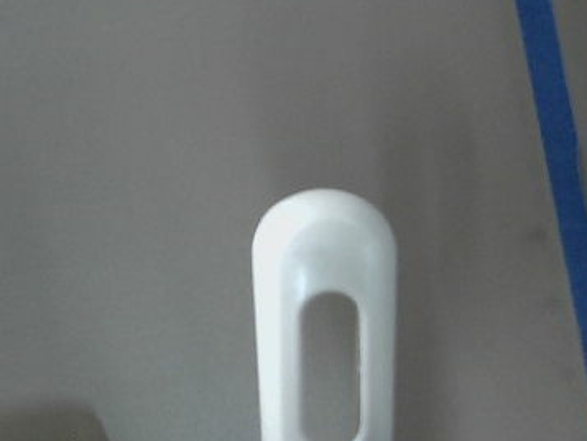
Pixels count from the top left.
Q1. Report the point-to-point distance between the surface at (32,99) and the surface at (456,68). Give it in mm. Digits only.
A1. 127

Q2. how far between the surface at (33,267) and the surface at (32,186)
Give it in mm. Digits only.
A2. 24

Q3. Tell me the distance from the viewpoint to the surface at (456,68). Give it in mm. Digits only.
A3. 223

Q4. I want to know how far the surface at (286,76) is from the camera. Give it in mm. Digits only.
A4. 226

Q5. Where along the depth axis is the surface at (33,267), counting from the camera, in mm? Digits only.
A5. 229

Q6. What's the camera depth reading for the surface at (526,273), in mm? Digits only.
A6. 222

Q7. what depth is the surface at (32,186) at
Give it in mm. Digits only.
A7. 229

